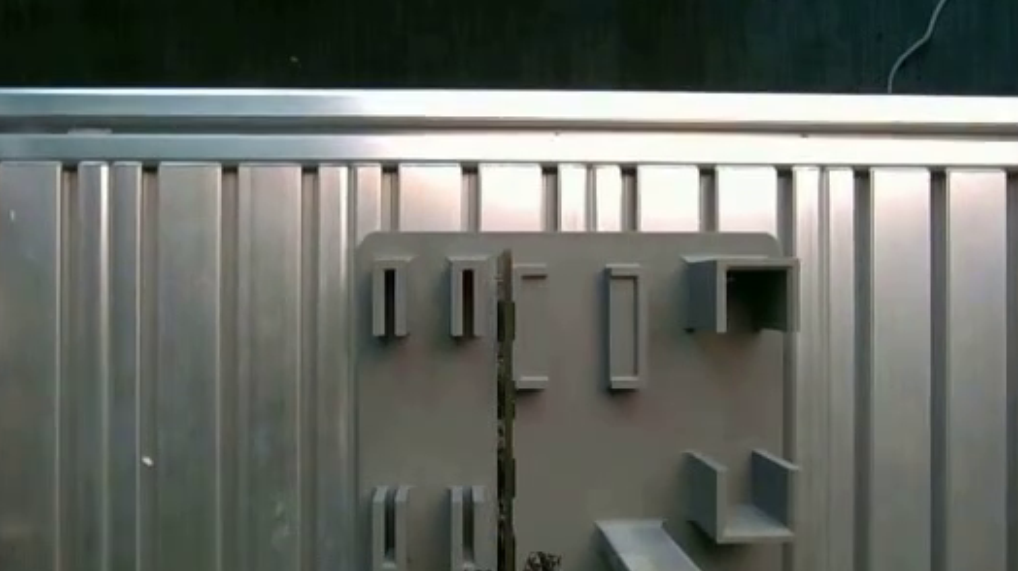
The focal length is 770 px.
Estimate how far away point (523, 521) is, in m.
0.375
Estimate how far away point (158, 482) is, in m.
0.376
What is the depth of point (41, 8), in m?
1.184
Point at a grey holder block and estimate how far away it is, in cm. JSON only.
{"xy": [725, 300], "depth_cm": 34.0}
